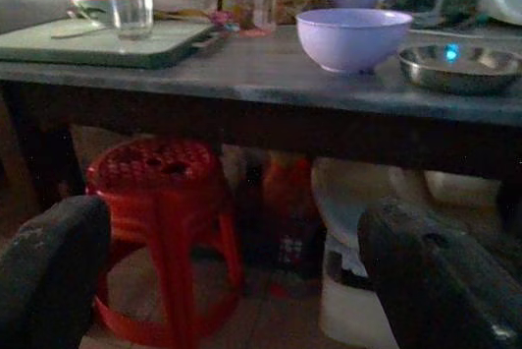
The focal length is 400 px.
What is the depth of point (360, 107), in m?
0.427
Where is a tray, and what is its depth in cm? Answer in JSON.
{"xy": [170, 43], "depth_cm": 59.5}
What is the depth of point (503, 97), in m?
0.402
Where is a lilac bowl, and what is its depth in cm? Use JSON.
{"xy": [346, 40], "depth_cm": 44.8}
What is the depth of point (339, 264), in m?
0.869
